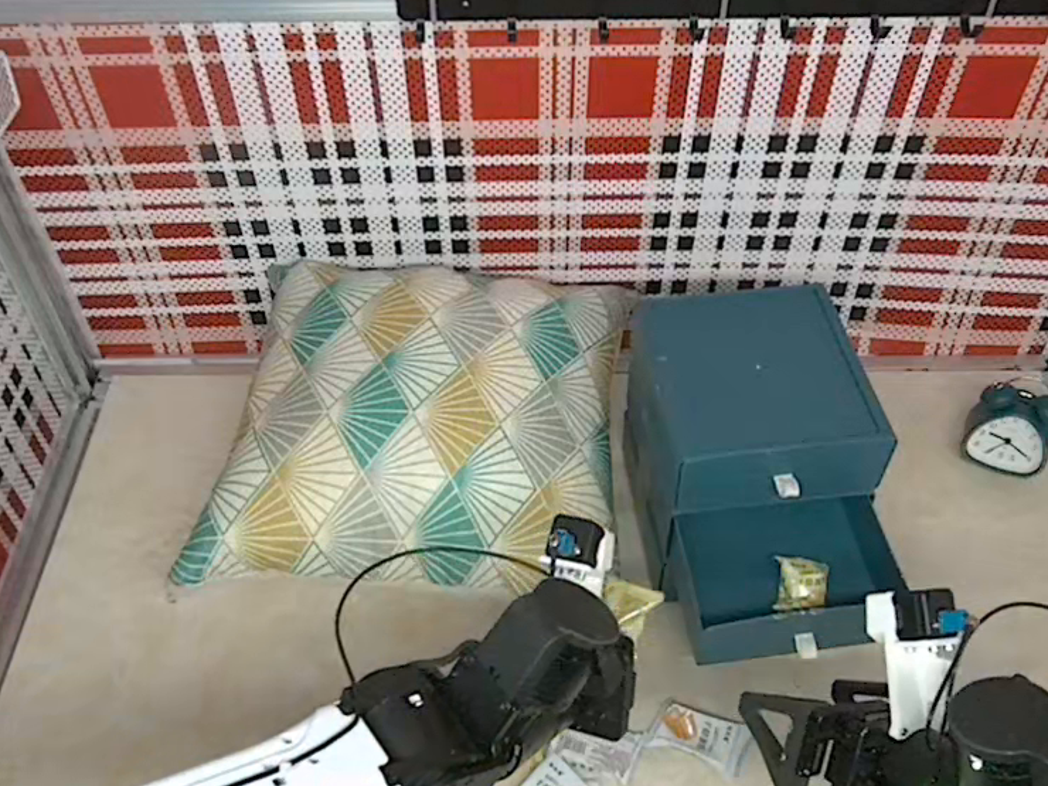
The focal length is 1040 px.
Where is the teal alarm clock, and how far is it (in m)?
(1009, 428), 1.099 m
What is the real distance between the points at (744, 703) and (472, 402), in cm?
40.2
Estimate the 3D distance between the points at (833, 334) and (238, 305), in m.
0.70
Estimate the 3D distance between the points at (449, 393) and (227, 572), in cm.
26.4
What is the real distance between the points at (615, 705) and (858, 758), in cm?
15.9
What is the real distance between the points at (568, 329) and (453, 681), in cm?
54.4
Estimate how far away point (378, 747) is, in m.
0.55
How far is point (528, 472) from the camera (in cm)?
95.6
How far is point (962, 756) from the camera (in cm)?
55.6
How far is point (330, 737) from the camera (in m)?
0.54
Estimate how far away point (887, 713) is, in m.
0.65
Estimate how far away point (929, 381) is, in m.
1.26
